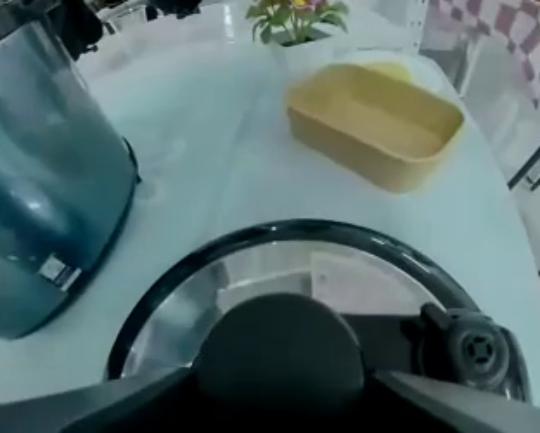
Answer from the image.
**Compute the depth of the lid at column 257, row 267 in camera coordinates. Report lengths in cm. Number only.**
15.4

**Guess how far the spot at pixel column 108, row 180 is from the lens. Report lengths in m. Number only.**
0.197

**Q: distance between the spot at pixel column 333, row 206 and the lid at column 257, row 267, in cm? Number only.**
9.8

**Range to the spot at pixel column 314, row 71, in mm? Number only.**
299

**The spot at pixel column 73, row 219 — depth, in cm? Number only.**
16.4

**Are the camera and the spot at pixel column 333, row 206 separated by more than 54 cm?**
no

